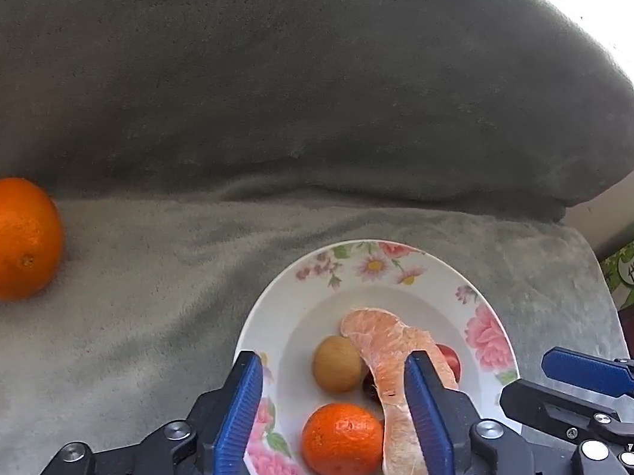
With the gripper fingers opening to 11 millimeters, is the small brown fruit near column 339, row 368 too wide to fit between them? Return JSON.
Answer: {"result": true}
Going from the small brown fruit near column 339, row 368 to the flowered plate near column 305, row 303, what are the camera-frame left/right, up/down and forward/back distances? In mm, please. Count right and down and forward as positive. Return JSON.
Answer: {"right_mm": -18, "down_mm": -33, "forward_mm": 11}
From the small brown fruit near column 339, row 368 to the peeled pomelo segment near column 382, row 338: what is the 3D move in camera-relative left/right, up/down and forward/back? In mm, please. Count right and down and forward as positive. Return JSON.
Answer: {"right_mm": 23, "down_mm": -14, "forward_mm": 6}
